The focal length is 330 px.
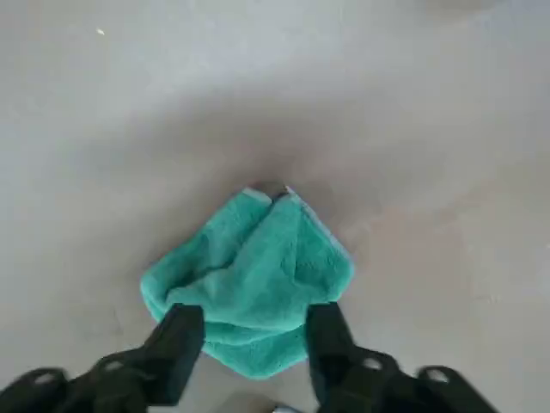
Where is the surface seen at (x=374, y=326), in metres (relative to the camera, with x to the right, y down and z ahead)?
(0.078, 0.094, 0.267)

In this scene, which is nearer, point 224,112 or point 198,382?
point 224,112

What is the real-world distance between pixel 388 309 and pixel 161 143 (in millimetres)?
207

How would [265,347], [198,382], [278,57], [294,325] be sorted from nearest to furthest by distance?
[278,57] → [294,325] → [265,347] → [198,382]

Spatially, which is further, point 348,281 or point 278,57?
point 348,281

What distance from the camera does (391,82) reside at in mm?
204

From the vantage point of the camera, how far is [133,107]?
194 mm

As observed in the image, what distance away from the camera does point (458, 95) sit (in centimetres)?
21.1

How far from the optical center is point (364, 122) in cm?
21.1

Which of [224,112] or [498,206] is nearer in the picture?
[224,112]

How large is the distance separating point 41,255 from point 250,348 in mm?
154

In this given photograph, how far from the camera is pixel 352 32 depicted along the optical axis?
7.56 inches

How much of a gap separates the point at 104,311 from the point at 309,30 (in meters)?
0.232

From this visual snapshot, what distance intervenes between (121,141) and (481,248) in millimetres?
265

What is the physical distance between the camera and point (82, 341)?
0.244m

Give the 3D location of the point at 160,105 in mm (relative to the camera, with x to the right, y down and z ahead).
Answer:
(-69, -62, 195)

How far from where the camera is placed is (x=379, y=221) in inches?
9.26

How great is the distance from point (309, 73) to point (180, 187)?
4.19 inches

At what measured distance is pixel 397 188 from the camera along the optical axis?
228 mm

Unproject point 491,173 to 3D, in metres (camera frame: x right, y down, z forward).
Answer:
(0.151, -0.026, 0.232)

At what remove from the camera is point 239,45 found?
18.8cm

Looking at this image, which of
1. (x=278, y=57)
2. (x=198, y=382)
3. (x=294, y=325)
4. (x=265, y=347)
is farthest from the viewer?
(x=198, y=382)

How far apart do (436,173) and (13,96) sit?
26.4cm
